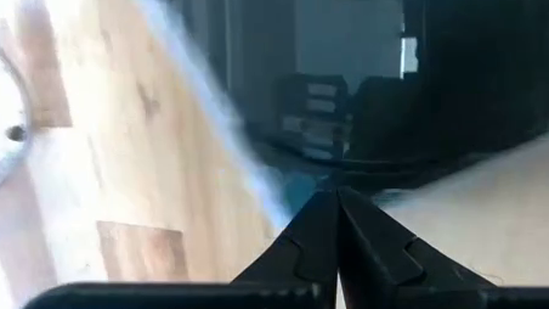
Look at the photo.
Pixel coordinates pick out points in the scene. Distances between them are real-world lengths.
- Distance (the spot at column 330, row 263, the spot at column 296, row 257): 0.6 cm
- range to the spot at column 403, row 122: 10.2 cm
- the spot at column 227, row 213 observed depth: 14.3 cm
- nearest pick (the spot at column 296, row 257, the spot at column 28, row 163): The spot at column 296, row 257
